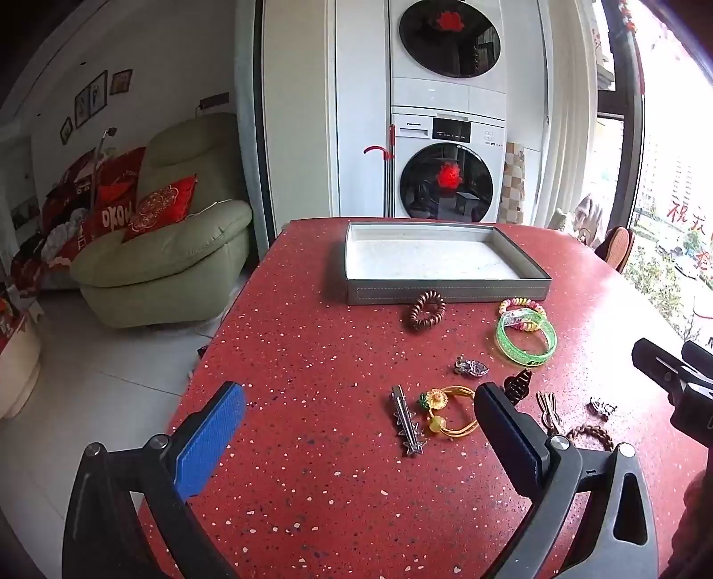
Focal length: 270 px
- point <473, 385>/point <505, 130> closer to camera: Point <473, 385>
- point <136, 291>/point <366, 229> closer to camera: Point <366, 229>
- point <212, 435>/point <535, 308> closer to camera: Point <212, 435>
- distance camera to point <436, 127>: 109.0 centimeters
